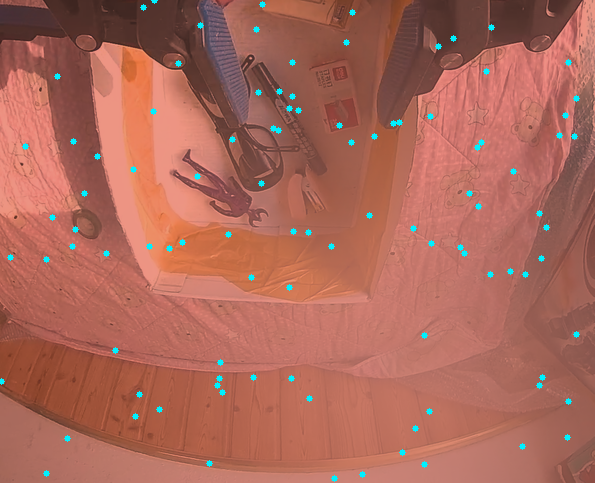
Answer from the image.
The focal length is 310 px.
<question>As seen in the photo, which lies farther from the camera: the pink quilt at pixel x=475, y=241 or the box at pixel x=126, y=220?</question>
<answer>pink quilt</answer>
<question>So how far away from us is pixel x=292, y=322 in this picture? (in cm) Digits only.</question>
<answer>51.5</answer>
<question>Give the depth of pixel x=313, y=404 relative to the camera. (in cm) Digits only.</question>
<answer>56.2</answer>
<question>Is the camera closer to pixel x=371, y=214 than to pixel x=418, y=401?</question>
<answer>yes</answer>
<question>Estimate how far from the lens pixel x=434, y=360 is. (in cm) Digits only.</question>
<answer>52.0</answer>
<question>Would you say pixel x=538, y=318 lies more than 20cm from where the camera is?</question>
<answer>yes</answer>
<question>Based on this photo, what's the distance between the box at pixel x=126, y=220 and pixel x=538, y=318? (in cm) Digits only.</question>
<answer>68.9</answer>
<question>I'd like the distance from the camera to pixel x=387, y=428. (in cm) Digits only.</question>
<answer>50.9</answer>
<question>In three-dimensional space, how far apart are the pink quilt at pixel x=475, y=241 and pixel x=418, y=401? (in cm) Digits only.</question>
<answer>36.2</answer>
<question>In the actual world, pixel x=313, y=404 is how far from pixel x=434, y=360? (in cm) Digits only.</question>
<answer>24.7</answer>
